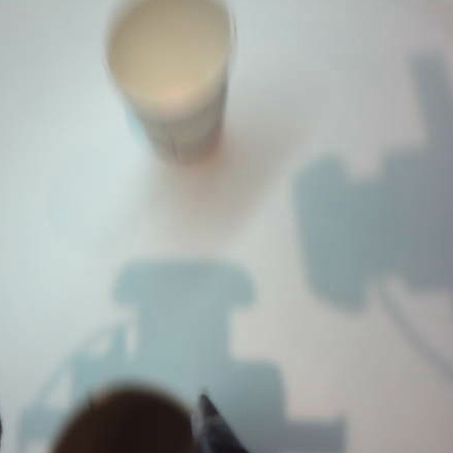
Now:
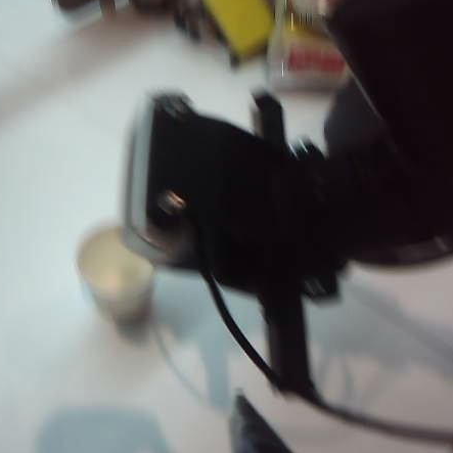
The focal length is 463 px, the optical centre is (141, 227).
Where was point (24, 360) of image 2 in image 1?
[65, 218]
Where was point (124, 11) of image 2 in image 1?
out of view
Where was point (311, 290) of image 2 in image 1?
moved
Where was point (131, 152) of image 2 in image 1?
moved
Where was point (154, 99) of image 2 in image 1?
out of view
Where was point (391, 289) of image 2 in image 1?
out of view
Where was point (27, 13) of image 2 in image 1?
out of view
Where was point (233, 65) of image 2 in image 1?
out of view
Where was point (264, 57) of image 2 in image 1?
out of view
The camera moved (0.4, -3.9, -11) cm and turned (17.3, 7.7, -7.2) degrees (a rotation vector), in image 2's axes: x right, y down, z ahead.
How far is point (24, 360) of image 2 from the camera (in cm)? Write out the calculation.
Match in image 1: (65, 218)
Lens distortion: small
With the camera's turn undone = (65, 218) rotated by (-17.3, -7.7, 7.2) degrees = (-13, 349)
Shift in x = -13 − 24 = -37 px
Pixels from centre = -13 − 141 = -154 px
Depth = (focal length × move right − pixels from centre × move ahead) / shift = (463 × 0.4 − (-154) × (-11)) / (-37) = (185.2 − 1694) / (-37) = -1508.8 / (-37) = 40.8 cm
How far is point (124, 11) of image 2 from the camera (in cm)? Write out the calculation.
Match in image 1: out of view, so can't triangulate
Depth by eye ≈ 74.7 cm
